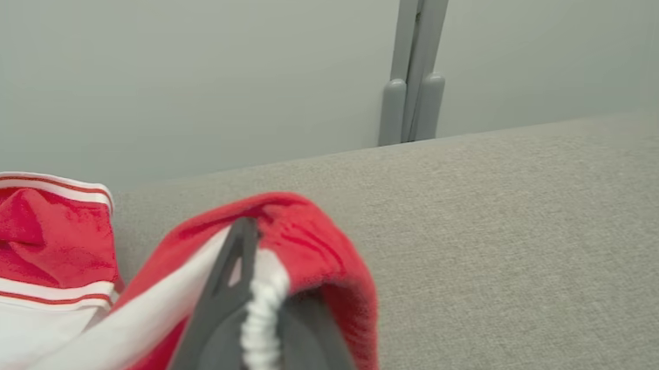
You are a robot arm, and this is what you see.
Query: What's the camera's distance to pixel (206, 120)? Round it. Spell it out.
Result: seventy-four centimetres
Query: Tell me which of pixel (193, 92) and pixel (92, 19) is more distant from the lens.
Result: pixel (193, 92)
Query: What's the distance to pixel (312, 120) from the camera position? Round it. Spell it out.
Result: eighty centimetres
Query: Give me the range from the camera to pixel (275, 25). Round it. Spell it out.
Result: sixty-six centimetres
Query: Check: pixel (588, 192) nearer than 20 centimetres to camera?
Result: nope
Query: What depth does the camera see pixel (473, 229) at? Round it. Spell it out.
Result: thirty-five centimetres
